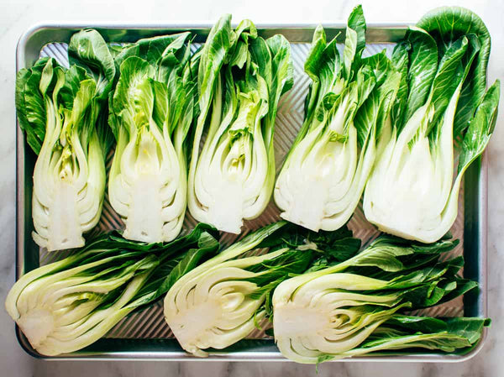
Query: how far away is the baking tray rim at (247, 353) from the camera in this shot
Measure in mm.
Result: about 666 millimetres
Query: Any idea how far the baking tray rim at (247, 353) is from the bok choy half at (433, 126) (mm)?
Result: about 279 millimetres
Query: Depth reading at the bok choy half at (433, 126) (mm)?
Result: about 654 millimetres
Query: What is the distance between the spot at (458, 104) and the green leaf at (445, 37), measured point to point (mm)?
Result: about 65 millimetres
